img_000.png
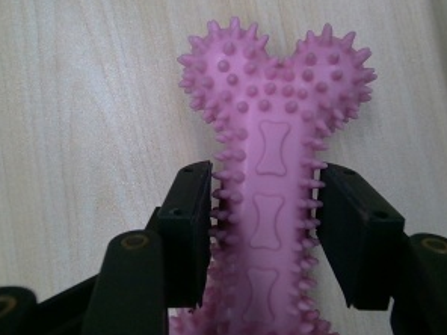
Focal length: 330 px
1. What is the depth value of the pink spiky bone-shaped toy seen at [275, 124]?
approx. 7.7 centimetres
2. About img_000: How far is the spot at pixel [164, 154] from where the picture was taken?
approx. 12.2 centimetres
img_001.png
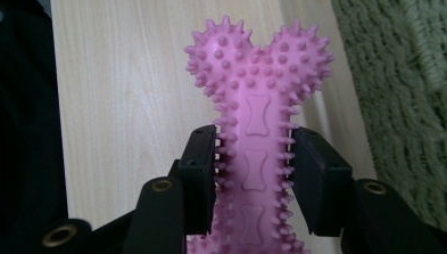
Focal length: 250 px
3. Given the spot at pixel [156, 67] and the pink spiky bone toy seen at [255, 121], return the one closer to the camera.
the pink spiky bone toy seen at [255, 121]
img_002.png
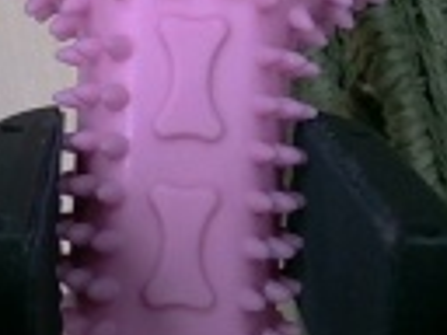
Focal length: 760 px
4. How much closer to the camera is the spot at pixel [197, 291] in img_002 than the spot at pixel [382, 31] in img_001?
7.5 centimetres
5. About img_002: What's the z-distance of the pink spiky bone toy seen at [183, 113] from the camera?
approx. 7.6 centimetres
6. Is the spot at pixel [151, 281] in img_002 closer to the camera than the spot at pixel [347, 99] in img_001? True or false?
true
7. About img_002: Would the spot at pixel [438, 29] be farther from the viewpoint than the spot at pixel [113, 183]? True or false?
true
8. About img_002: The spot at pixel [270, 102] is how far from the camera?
approx. 7.9 centimetres
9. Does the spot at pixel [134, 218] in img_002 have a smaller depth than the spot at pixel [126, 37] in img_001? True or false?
true
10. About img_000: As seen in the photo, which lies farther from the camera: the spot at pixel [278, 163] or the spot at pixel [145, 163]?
the spot at pixel [145, 163]
